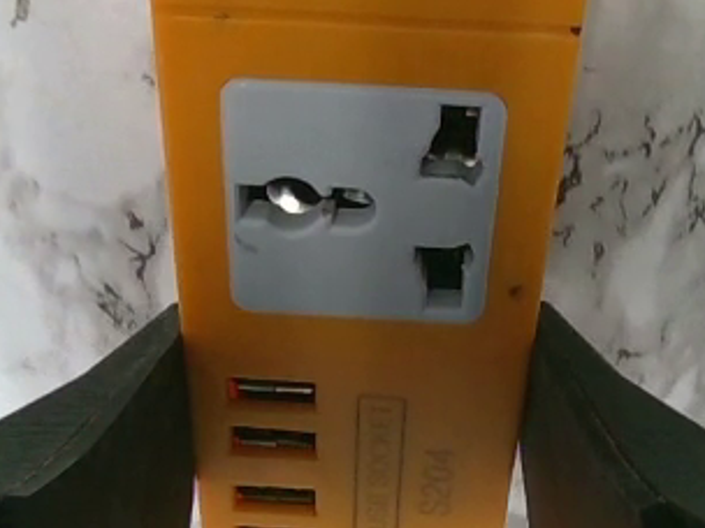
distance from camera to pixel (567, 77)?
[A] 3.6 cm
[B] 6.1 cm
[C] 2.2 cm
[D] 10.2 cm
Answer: D
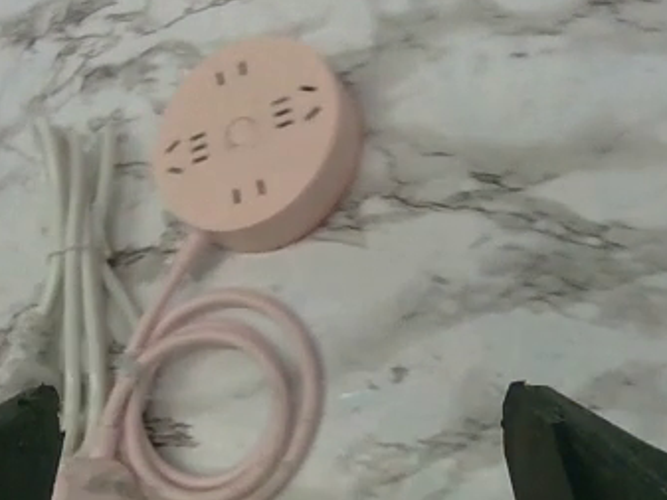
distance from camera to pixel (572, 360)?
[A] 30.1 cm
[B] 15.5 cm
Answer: A
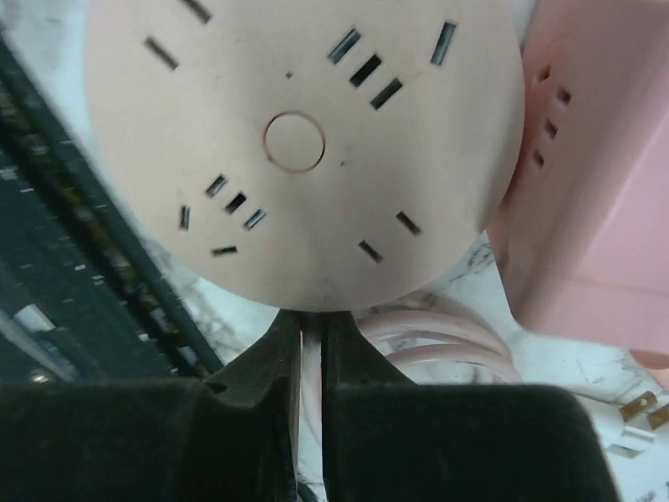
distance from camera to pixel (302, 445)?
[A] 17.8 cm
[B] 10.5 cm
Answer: B
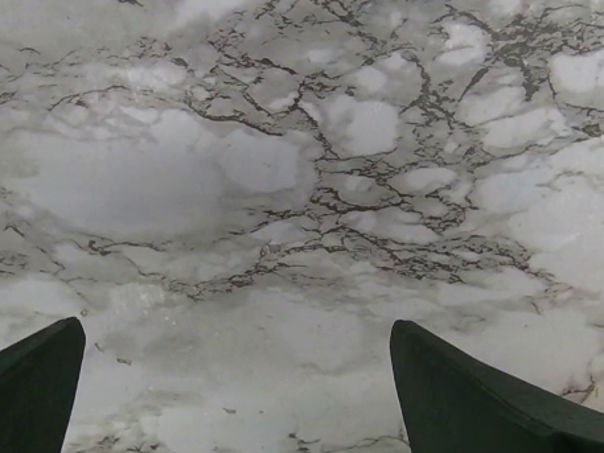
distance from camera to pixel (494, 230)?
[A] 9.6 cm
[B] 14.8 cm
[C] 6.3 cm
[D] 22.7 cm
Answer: D
